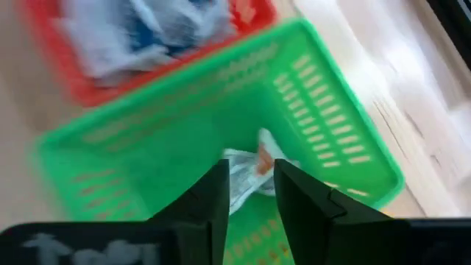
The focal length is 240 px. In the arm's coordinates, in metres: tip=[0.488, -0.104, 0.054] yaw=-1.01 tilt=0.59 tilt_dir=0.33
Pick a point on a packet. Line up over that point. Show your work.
Packet: pixel (250, 168)
Where the gripper would land: (238, 176)
Offset right in the image ≈ 0.008 m
Offset up in the image ≈ 0.005 m
Image right, in the arm's axes = (cos(yaw), sin(yaw)) = (cos(-1.01), sin(-1.01)) = (0.532, -0.847)
Image up, in the arm's axes = (-sin(yaw), cos(yaw)) = (0.847, 0.532)
Move = offset right × image right + offset up × image up = 0.008 × (0.532, -0.847) + 0.005 × (0.847, 0.532) = (0.008, -0.004) m
New position = tip + move = (0.488, -0.104) + (0.008, -0.004) = (0.496, -0.108) m
Distance to move = √(0.008² + (-0.004)²) = 0.009 m
Lined up already (within 0.02 m)? 0.009 < 0.02, so yes
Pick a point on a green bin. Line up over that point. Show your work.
Green bin: pixel (324, 118)
Where the gripper would land: (238, 176)
Offset right in the image ≈ 0.054 m
Offset up in the image ≈ 0.037 m
Image right, in the arm's axes = (cos(yaw), sin(yaw)) = (cos(-1.01), sin(-1.01)) = (0.532, -0.847)
Image up, in the arm's axes = (-sin(yaw), cos(yaw)) = (0.847, 0.532)
Move = offset right × image right + offset up × image up = 0.054 × (0.532, -0.847) + 0.037 × (0.847, 0.532) = (0.060, -0.026) m
New position = tip + move = (0.488, -0.104) + (0.060, -0.026) = (0.548, -0.130) m
Distance to move = √(0.060² + (-0.026)²) = 0.065 m
Lined up already (within 0.02 m)? 0.065 ≥ 0.02, so no
